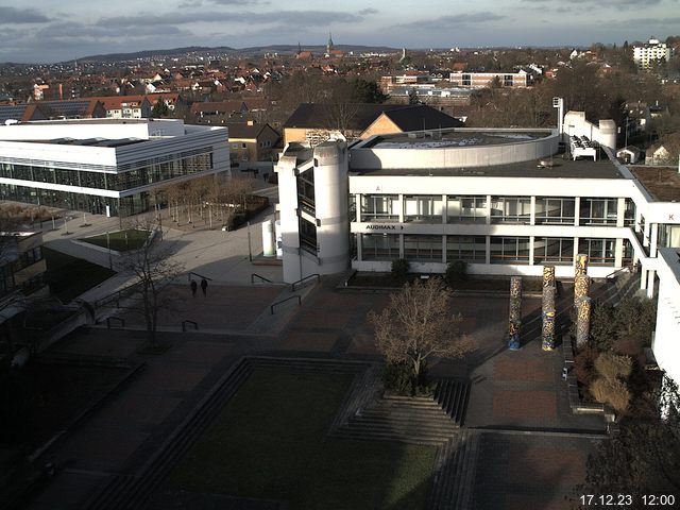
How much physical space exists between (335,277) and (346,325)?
6858 millimetres

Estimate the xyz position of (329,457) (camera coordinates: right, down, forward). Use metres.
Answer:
(-0.31, 6.16, 22.72)

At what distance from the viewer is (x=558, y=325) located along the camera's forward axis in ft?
105

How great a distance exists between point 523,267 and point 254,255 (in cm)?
1677

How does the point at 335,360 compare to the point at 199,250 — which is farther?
the point at 199,250

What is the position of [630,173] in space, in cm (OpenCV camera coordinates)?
(1495, -418, 3838)

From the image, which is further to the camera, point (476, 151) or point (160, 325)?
point (476, 151)

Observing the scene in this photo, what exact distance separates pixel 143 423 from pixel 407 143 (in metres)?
27.3

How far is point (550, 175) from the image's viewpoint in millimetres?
39406

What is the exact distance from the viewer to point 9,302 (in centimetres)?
3114

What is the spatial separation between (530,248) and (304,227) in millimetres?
12071

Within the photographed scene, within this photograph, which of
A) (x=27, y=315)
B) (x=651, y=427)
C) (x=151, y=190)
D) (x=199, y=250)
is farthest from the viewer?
(x=151, y=190)

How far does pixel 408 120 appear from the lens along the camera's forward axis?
78.2 meters

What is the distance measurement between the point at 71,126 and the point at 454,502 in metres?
62.0

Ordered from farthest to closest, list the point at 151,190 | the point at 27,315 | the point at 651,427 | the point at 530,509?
the point at 151,190 > the point at 27,315 > the point at 530,509 > the point at 651,427

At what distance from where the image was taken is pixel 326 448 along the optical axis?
23.2 meters

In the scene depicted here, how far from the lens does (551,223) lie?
38.2 metres

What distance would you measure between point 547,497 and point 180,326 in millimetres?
19147

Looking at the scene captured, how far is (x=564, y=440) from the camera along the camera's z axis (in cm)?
2281

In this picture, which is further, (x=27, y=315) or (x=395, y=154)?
(x=395, y=154)

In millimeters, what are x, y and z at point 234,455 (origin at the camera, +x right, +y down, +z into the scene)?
(-3251, 6159, 22938)

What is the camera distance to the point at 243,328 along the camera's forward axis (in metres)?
33.3

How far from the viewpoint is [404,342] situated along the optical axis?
27062mm
